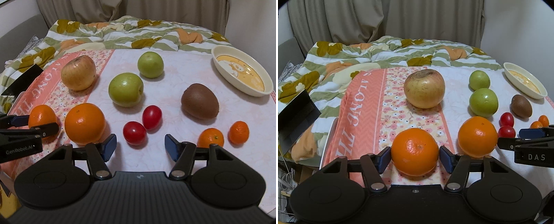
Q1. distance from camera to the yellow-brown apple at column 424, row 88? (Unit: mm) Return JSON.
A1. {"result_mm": 188}

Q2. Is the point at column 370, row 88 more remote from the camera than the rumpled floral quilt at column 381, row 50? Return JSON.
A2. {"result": false}

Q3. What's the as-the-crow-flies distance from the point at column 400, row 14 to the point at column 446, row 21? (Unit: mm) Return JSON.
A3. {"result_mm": 506}

